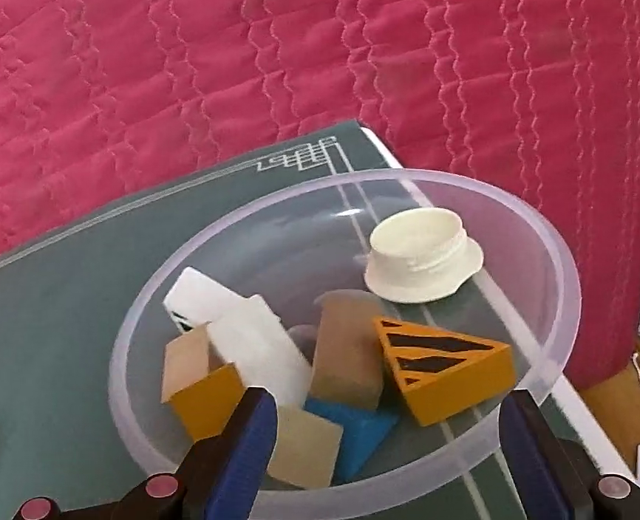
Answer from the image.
Where along the depth axis is the surface at 284,49, counting from the camera? (in inches) Leave out the unit.
Answer: 18.5
Estimate the camera's range to the surface at 526,231. (in inches) Leave out the unit.
Answer: 8.3
depth from camera for the surface at 398,396
(in inches) Leave out the unit.
Answer: 6.9
The surface at 627,309 is how far from the camera? (in inches) Leave out the unit.
Answer: 29.7
Would the surface at 179,498 be farther from the viewpoint than the surface at 425,29?
Answer: no
From the camera, how far is the surface at 366,142? (in inches) Leave out the unit.
Answer: 17.0
